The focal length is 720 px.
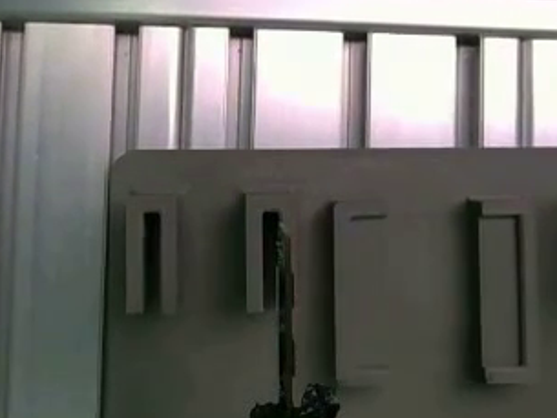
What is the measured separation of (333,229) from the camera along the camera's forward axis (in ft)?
0.773

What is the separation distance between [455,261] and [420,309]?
2.0cm

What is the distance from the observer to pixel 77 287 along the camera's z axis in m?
0.245

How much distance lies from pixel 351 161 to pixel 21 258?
11.6cm

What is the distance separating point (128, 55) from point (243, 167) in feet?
0.184

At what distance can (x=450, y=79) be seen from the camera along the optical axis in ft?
0.823

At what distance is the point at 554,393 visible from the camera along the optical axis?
0.253 metres

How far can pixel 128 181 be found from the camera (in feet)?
0.785

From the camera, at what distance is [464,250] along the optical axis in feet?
0.812

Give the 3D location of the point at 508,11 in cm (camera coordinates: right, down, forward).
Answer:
(8.1, -6.9, 25.1)

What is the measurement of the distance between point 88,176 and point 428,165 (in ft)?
0.376

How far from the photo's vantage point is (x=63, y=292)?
244mm

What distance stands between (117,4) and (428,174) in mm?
120

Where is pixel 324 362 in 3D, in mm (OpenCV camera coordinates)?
(15, 50, 246)

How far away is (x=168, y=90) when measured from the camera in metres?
0.244

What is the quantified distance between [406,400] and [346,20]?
0.129 m

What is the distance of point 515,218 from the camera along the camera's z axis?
0.785 feet

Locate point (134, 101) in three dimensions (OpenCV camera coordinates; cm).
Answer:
(-5.0, -3.7, 24.4)
